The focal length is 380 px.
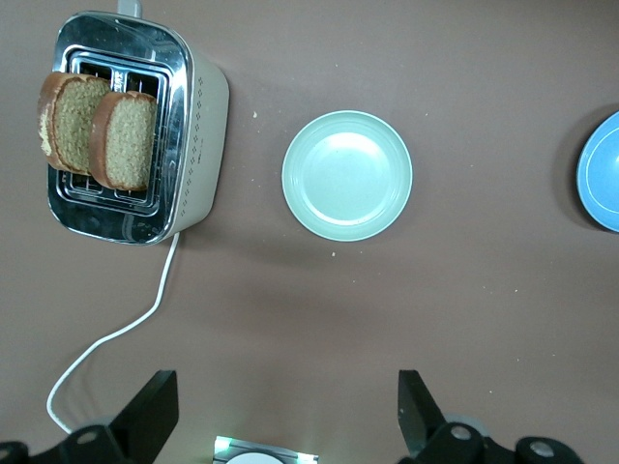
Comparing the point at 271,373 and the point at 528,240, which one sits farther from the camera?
the point at 271,373

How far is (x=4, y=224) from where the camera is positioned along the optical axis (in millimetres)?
627

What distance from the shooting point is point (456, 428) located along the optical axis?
0.105 meters

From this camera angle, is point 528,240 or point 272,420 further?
point 272,420

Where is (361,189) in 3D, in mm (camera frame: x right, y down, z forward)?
(76, -73, 591)

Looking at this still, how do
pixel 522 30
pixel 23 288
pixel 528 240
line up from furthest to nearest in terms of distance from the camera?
1. pixel 23 288
2. pixel 528 240
3. pixel 522 30

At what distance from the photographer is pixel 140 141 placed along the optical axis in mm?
420

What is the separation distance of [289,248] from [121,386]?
40.9 centimetres

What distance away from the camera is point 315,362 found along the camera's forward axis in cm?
66.3

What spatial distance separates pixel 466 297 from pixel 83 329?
67.2 centimetres

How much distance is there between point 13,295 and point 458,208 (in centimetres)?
77.8

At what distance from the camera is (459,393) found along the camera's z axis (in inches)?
26.30

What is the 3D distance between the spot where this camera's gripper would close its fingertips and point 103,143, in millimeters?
324

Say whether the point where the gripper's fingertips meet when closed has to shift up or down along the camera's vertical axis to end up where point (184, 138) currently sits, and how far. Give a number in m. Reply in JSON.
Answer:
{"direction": "up", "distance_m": 0.172}

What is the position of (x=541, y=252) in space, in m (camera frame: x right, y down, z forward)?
(0.376, 0.027, 0.612)

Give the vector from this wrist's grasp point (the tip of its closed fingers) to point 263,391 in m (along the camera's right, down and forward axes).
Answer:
(-0.079, 0.221, 0.513)

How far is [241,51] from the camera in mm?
561

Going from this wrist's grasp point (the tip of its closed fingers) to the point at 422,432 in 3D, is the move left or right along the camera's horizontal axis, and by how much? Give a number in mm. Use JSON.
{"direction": "right", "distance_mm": 44}

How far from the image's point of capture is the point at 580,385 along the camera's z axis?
65.8cm

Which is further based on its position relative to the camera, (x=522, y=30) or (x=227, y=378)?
(x=227, y=378)

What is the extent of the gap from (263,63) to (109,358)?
575 mm

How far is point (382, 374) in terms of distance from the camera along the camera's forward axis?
66.4cm

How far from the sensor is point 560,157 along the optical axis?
0.580m

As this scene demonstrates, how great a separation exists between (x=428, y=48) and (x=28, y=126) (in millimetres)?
637

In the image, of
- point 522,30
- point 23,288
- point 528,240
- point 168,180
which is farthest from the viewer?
point 23,288

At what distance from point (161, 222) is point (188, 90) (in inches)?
6.00

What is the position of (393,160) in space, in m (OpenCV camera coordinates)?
(0.123, -0.116, 0.575)
